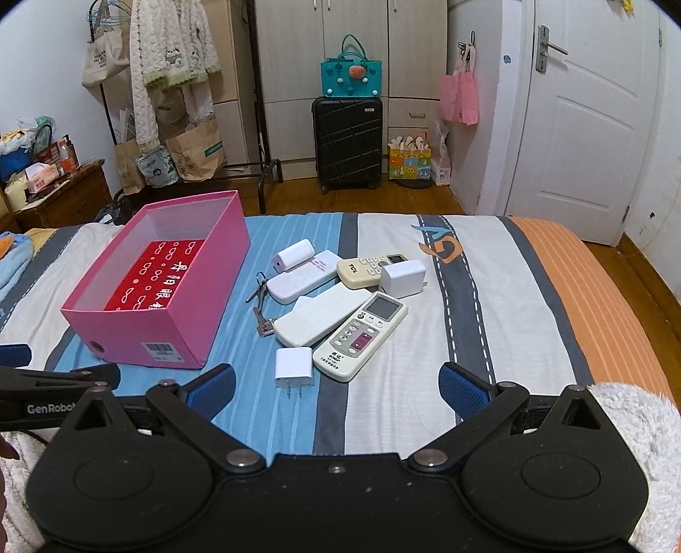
more distant: the black suitcase at column 347, row 143 or the open pink box at column 141, row 336 = The black suitcase
the cream remote at column 370, row 268-the striped bedsheet at column 426, row 383 closer to camera = The striped bedsheet
nearer to lens (the white plug charger at column 294, row 366 / the white cube adapter at column 402, row 279) = The white plug charger
measured depth of the plain white remote at column 319, row 321 = 41.4 centimeters
the screen at column 383, row 306 distance to camera = 43.2 centimeters
additional distance the spot at column 404, row 88 beyond the spot at column 603, row 366 = 120.6 centimeters
